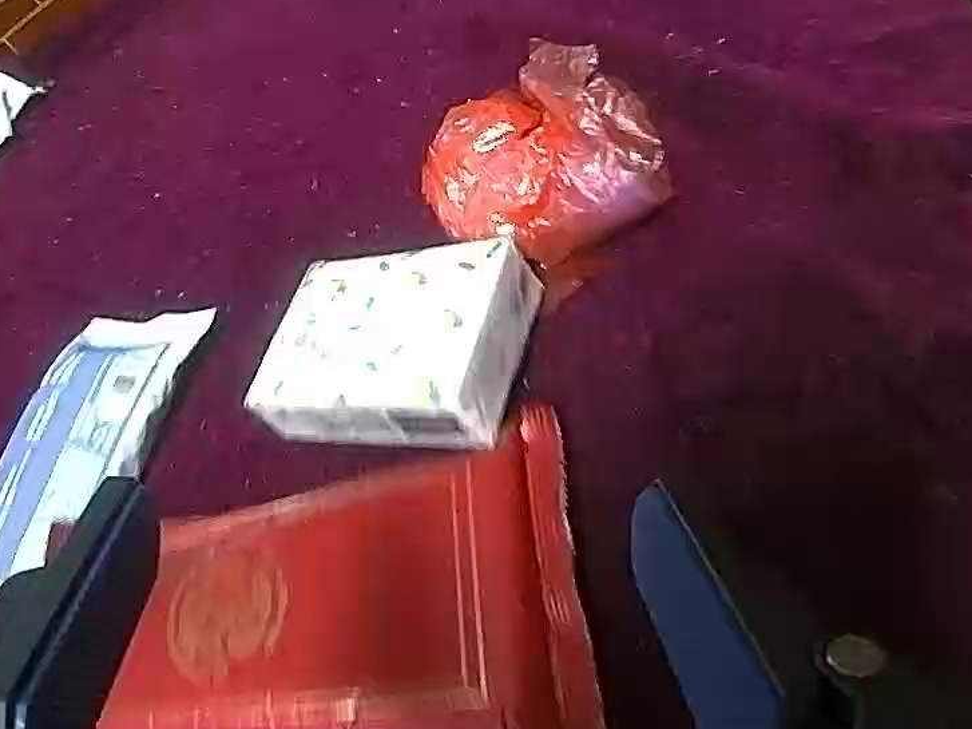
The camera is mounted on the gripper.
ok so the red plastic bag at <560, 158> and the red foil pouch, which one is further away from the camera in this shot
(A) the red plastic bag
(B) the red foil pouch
A
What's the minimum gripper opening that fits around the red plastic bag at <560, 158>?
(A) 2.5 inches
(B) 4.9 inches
A
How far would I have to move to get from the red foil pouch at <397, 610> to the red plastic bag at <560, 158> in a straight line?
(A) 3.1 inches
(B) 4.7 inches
B
